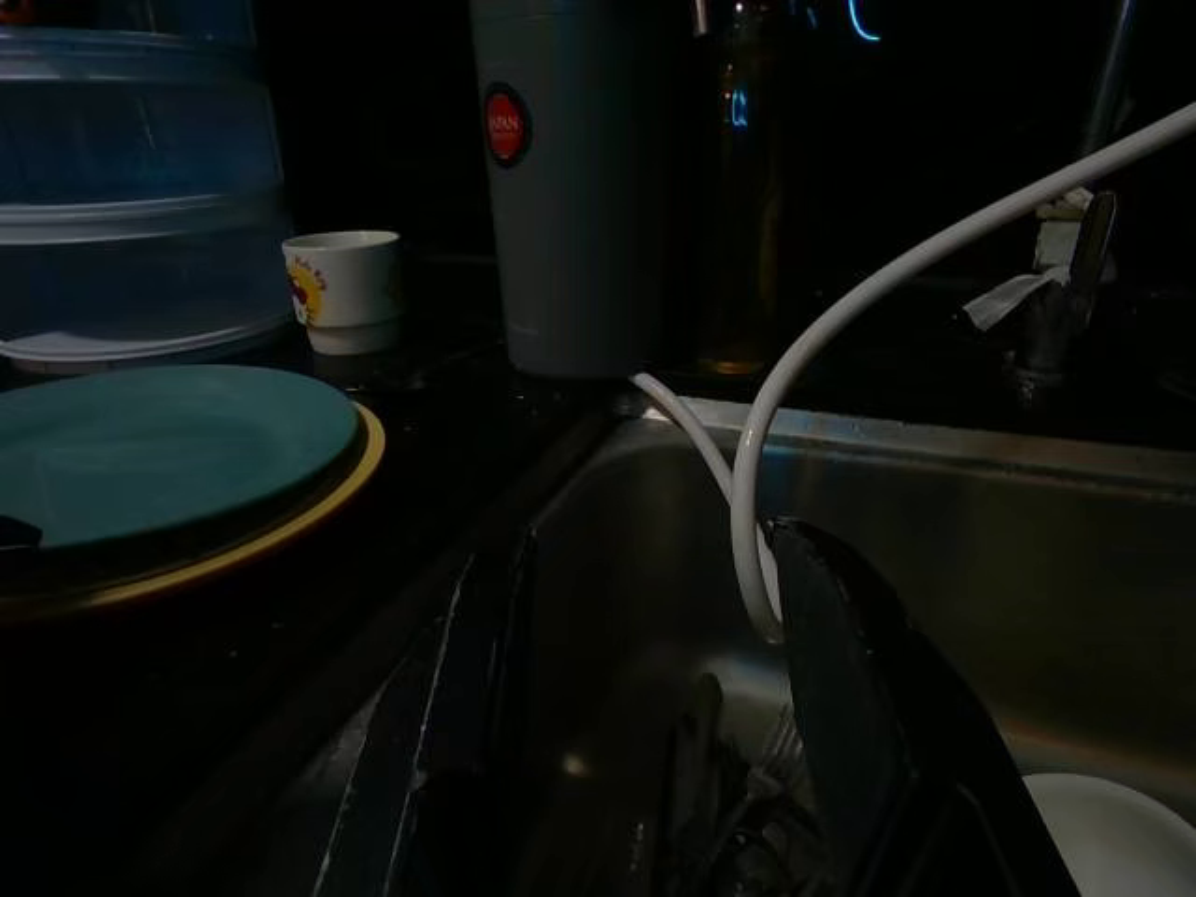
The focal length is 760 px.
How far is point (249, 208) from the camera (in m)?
0.567
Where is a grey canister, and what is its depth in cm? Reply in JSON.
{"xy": [570, 79], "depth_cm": 41.6}
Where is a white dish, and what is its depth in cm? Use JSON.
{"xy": [1124, 845], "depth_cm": 35.7}
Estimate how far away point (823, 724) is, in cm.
8.5
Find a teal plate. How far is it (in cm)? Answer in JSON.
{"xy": [131, 453], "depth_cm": 36.8}
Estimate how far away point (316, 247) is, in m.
0.526
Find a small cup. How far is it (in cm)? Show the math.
Position in the image: (342, 271)
Endpoints: (291, 294), (398, 291)
Size in pixels = sqrt((398 - 291)**2 + (294 - 291)**2) = 107 px
Real size ~ 7.4 cm
Depth = focal length * real size / size in pixels = 760 * 7.4 / 107 = 52.6 cm
